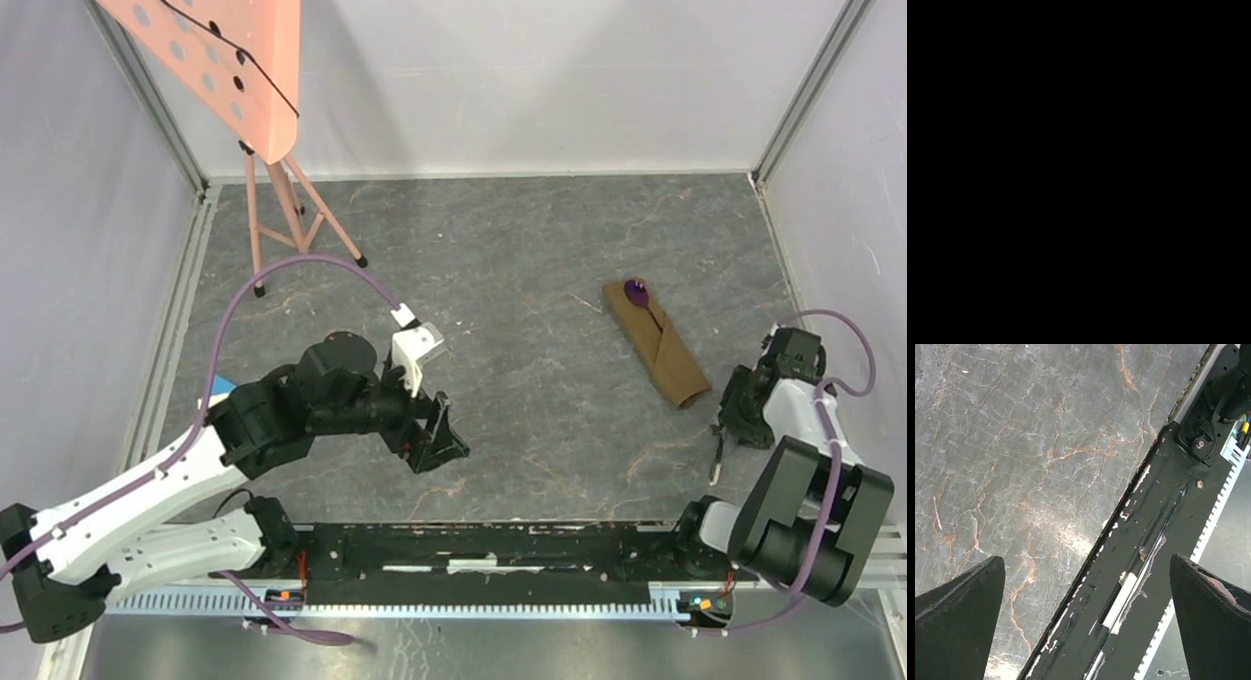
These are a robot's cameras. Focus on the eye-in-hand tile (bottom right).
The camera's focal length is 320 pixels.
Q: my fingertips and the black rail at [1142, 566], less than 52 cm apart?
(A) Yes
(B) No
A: A
